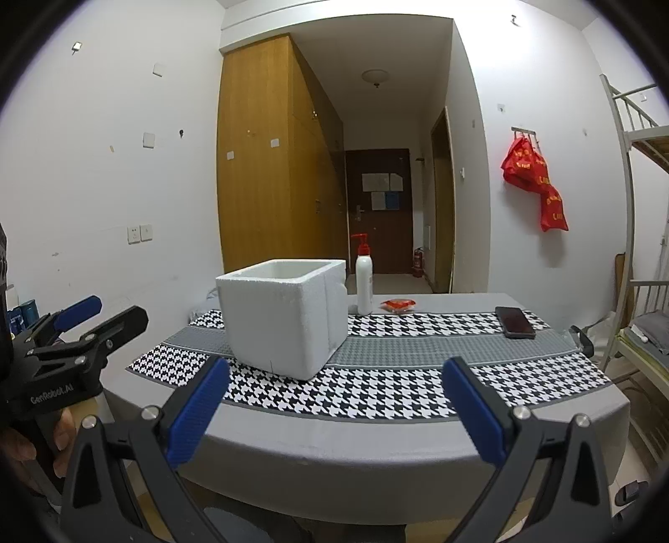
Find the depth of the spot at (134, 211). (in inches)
About 38.2 inches.
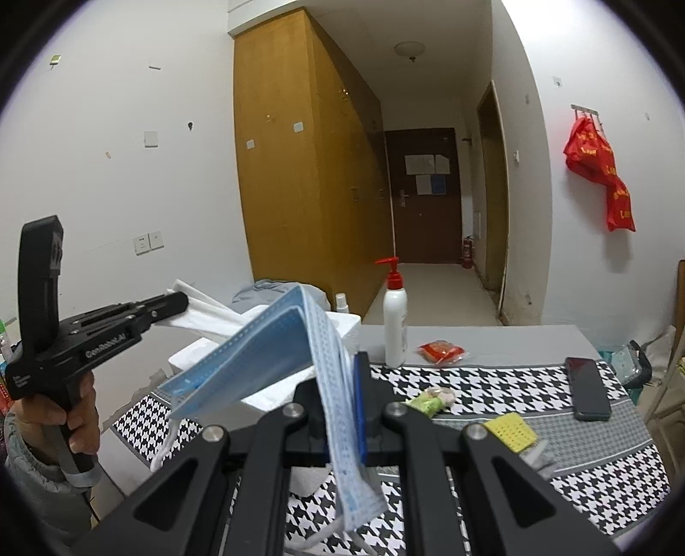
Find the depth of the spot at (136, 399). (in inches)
About 34.5 inches.
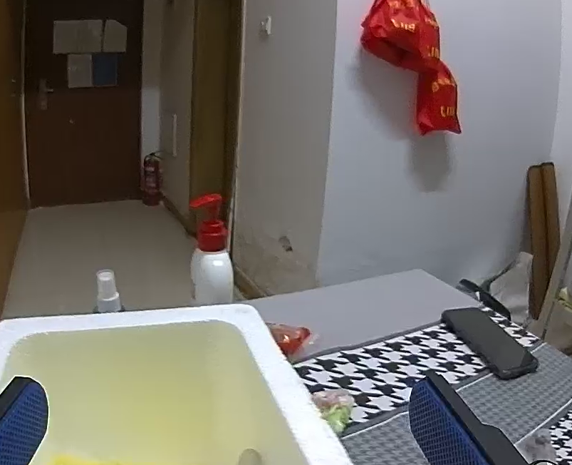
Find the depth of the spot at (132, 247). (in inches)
About 109.7 inches.
